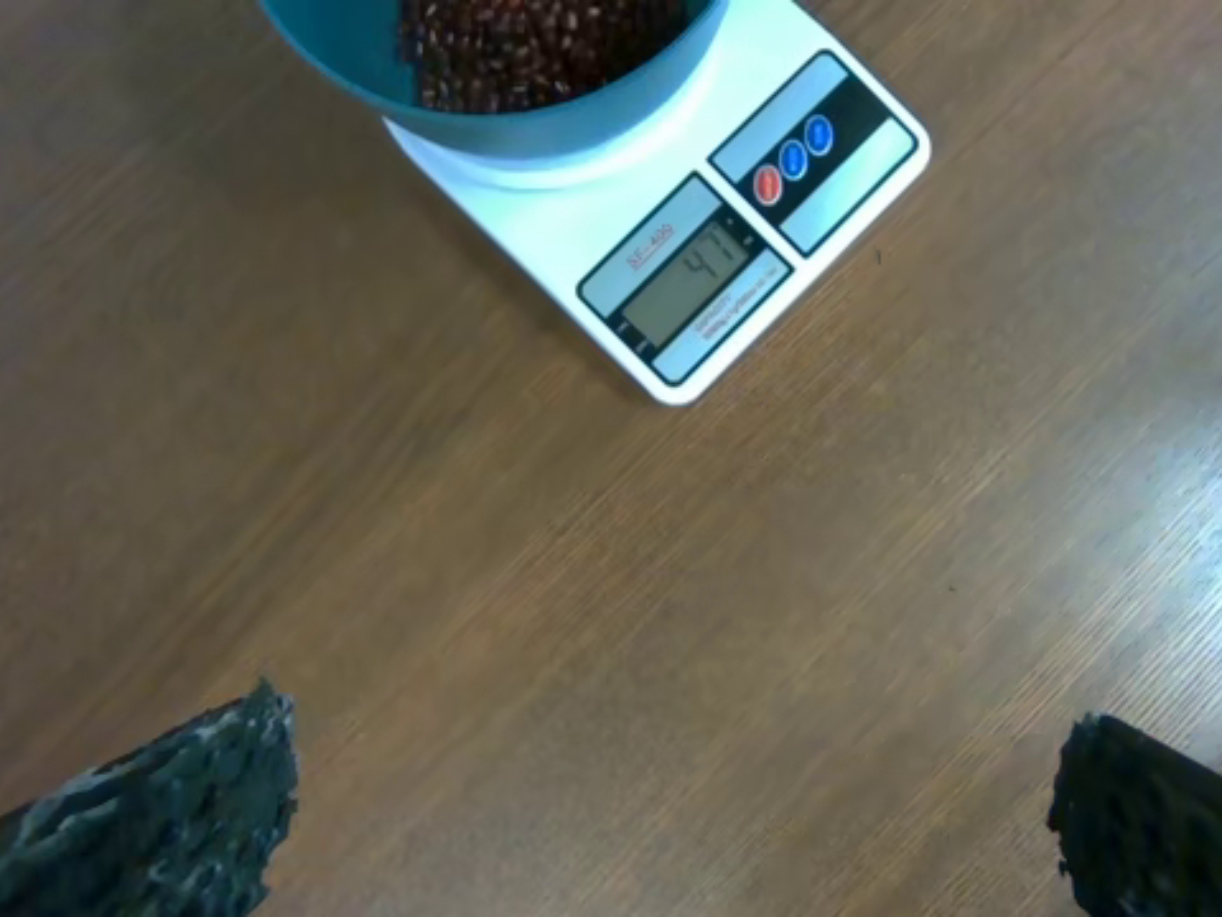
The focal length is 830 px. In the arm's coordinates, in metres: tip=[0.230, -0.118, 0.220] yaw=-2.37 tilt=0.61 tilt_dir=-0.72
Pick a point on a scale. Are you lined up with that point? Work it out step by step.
Scale: at (678, 227)
Where the gripper would land, going straight down: (718, 632)
Offset right in the image ≈ -0.015 m
Offset up in the image ≈ 0.157 m
Image right, in the arm's axes = (cos(yaw), sin(yaw)) = (cos(-2.37), sin(-2.37)) = (-0.717, -0.697)
Image up, in the arm's axes = (-sin(yaw), cos(yaw)) = (0.697, -0.717)
Move = offset right · image right + offset up · image up = -0.015 · (-0.717, -0.697) + 0.157 · (0.697, -0.717) = (0.120, -0.102) m
Target = tip + move = (0.230, -0.118) + (0.120, -0.102) = (0.350, -0.220) m
Length of the move = √(0.120² + (-0.102)²) = 0.157 m
Lined up (within 0.02 m)? 0.157 ≥ 0.02, so no
